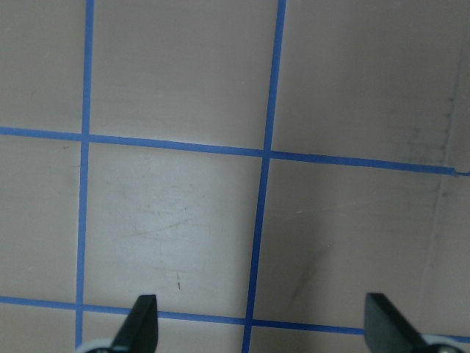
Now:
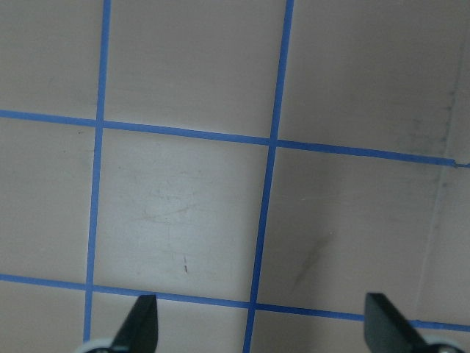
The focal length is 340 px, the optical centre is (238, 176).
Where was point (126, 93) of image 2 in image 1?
[112, 106]
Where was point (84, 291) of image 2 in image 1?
[74, 311]
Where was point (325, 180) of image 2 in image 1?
[321, 192]
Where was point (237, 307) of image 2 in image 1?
[233, 324]
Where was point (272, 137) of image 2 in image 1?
[266, 148]
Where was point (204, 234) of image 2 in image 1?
[197, 249]
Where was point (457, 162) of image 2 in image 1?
[457, 171]
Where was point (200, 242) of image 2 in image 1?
[193, 258]
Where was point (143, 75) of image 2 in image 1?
[129, 86]
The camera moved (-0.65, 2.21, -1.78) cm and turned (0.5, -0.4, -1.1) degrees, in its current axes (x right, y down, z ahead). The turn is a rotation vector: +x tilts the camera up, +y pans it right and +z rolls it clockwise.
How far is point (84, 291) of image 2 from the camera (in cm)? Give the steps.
In image 1: (74, 311)
Lens distortion: small
Corrected for the turn = (74, 311) rotated by (-0.5, 0.4, 1.1) degrees = (74, 311)
Disparity in y = 311 - 291 = 20 px
Pixels from centre = 311 - 176 = 135 px
Depth = (focal length * move down - pixels from centre * move ahead) / disparity = (340 * 2.21 - 135 * (-1.78)) / 20 = (751.4 - (-240.3)) / 20 = 991.7 / 20 = 49.6 cm
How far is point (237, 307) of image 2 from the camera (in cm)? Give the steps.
In image 1: (233, 324)
Lens distortion: small
Corrected for the turn = (233, 324) rotated by (-0.5, 0.4, 1.1) degrees = (232, 327)
Disparity in y = 327 - 307 = 20 px
Pixels from centre = 327 - 176 = 151 px
Depth = (focal length * move down - pixels from centre * move ahead) / disparity = (340 * 2.21 - 151 * (-1.78)) / 20 = (751.4 - (-268.78)) / 20 = 1020.18 / 20 = 51.0 cm
